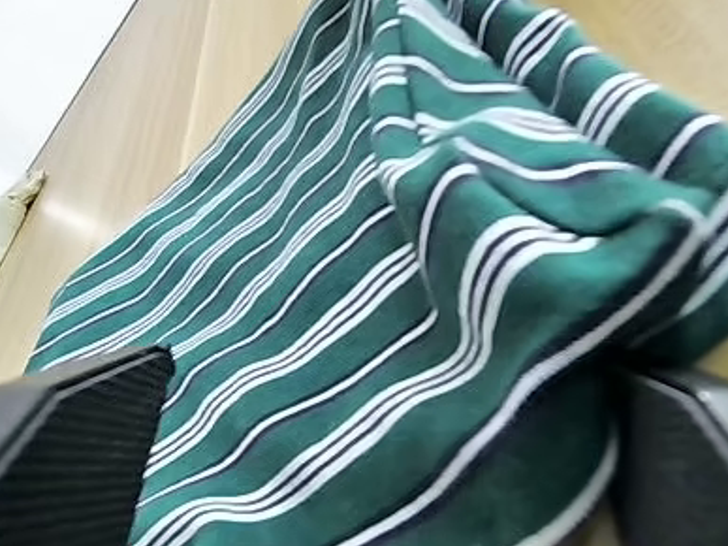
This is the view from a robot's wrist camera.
farther one between pixel (544, 364) and pixel (256, 262) ... pixel (256, 262)
Distance (pixel (21, 91), pixel (631, 369)) ... 0.983 meters
pixel (333, 275) distance from pixel (427, 501) ... 0.066 meters
measured depth of pixel (631, 369) ... 0.079 meters
distance pixel (262, 290) to pixel (544, 364) ... 0.107 meters
